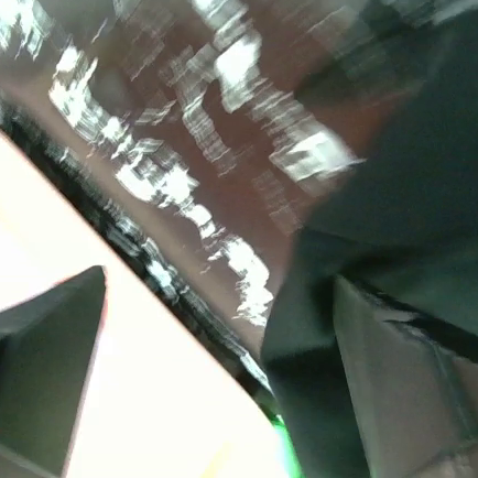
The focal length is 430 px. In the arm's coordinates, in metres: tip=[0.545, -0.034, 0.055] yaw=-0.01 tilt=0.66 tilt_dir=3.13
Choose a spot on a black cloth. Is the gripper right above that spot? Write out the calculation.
Black cloth: at (454, 219)
Where the gripper would land: (278, 210)
Gap right in the image ≈ 0.055 m
Gap up in the image ≈ 0.043 m (measured parallel to the ground, though from here the point appears below the landing spot)
Image right, in the arm's axes = (cos(yaw), sin(yaw)) = (cos(-0.01), sin(-0.01)) = (1.000, -0.010)
Image up, in the arm's axes = (-sin(yaw), cos(yaw)) = (0.010, 1.000)
Move = gap right × image right + gap up × image up = 0.055 × (1.000, -0.010) + 0.043 × (0.010, 1.000) = (0.055, 0.042) m
Target = tip + move = (0.545, -0.034) + (0.055, 0.042) = (0.600, 0.008) m
Distance to move = √(0.055² + 0.042²) = 0.069 m
Lined up (within 0.02 m)? 0.069 ≥ 0.02, so no
